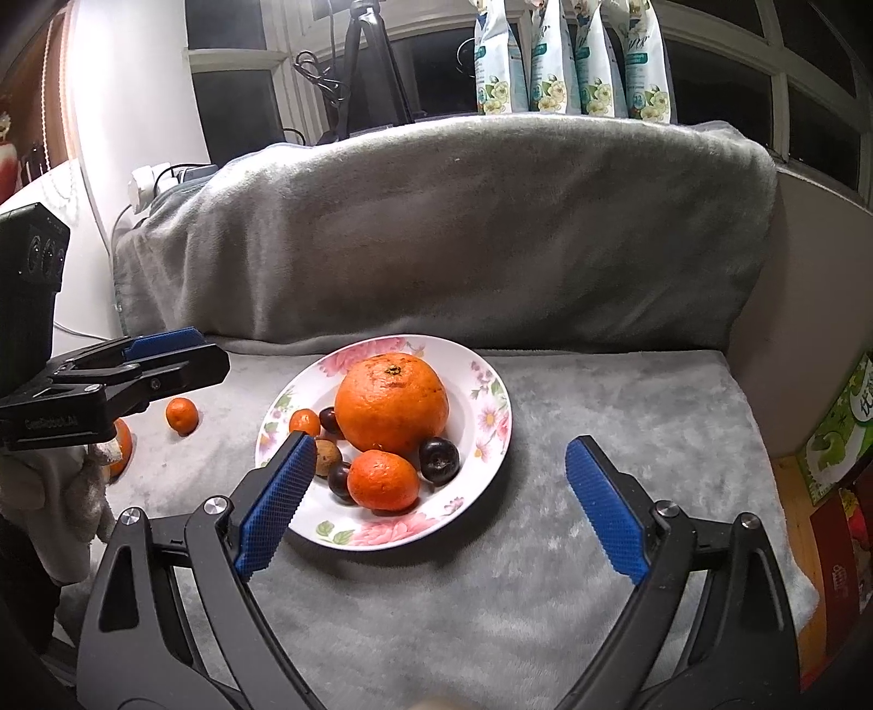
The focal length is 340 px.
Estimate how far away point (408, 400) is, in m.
0.193
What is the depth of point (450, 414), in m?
0.233
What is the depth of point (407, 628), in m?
0.127
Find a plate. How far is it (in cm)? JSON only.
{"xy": [480, 415], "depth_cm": 21.8}
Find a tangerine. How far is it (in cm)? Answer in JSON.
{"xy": [392, 403], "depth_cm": 19.0}
